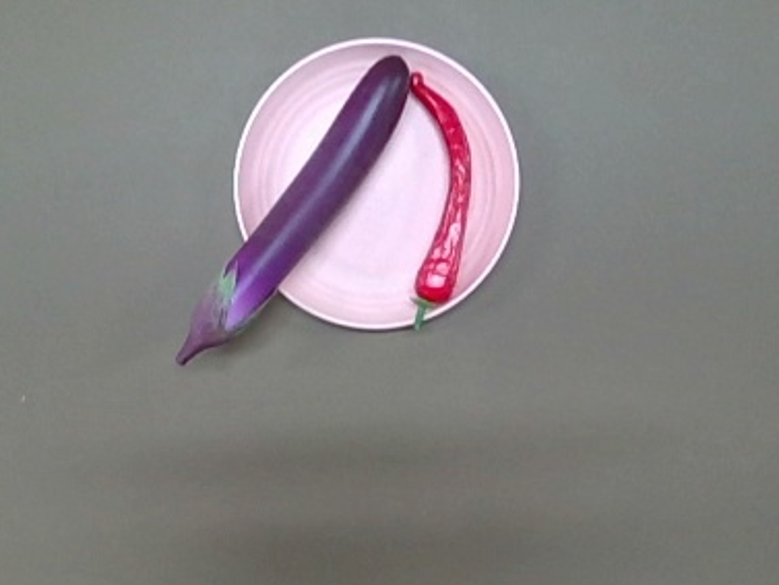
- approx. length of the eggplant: 24.3 cm
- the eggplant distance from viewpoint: 54.0 cm
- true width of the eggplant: 3.8 cm
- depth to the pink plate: 58.1 cm
